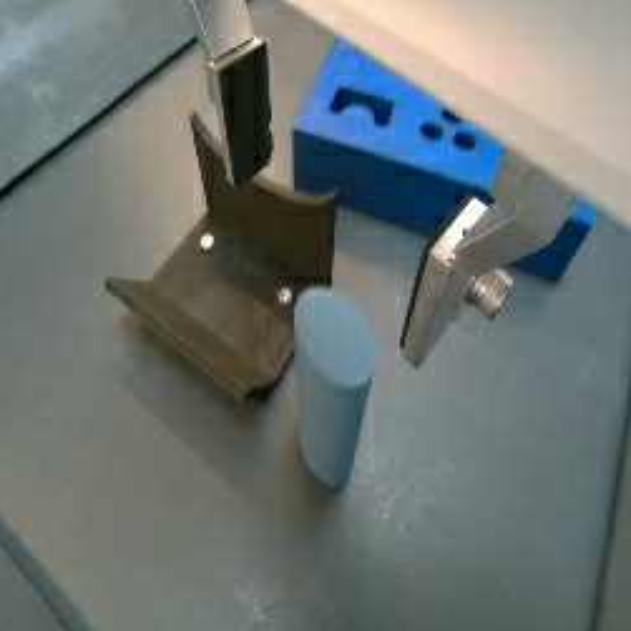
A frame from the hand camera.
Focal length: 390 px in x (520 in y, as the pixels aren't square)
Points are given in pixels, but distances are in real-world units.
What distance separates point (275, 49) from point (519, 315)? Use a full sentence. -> The segment joining point (275, 49) and point (519, 315) has a length of 0.353 metres.
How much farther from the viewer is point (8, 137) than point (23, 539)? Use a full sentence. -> Measured from the camera, point (8, 137) sits behind point (23, 539) by 0.125 metres.
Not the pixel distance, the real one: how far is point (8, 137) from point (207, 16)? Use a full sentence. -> The distance from point (8, 137) to point (207, 16) is 0.340 metres.
